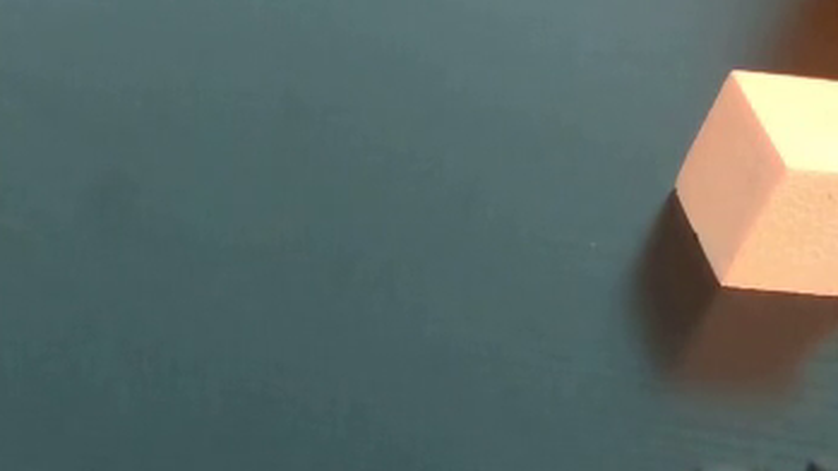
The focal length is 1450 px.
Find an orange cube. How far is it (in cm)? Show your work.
Position in the image: (800, 167)
Edge pixels: (792, 293), (813, 80)
Apparent size = √((813 - 792)² + (293 - 80)²) = 214 px
Real size ≈ 5.0 cm
Depth = focal length × real size / apparent size = 1450 × 5.0 / 214 = 33.9 cm
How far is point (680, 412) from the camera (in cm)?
30.6
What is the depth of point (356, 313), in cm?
31.0
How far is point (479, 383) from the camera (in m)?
0.301
